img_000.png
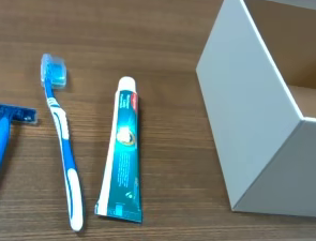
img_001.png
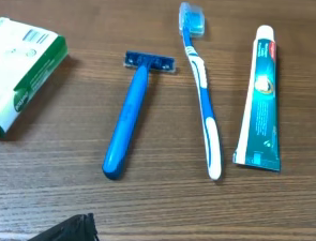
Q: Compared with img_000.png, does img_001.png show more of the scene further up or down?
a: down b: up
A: a: down
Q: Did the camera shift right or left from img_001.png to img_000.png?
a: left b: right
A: b: right
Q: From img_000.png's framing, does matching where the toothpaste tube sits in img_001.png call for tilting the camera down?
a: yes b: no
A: a: yes
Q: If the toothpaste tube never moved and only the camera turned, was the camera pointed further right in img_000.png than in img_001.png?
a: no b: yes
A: b: yes
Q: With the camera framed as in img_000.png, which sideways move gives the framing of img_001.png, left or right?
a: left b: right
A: a: left
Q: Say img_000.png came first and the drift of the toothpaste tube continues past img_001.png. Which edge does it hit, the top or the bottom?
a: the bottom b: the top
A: b: the top
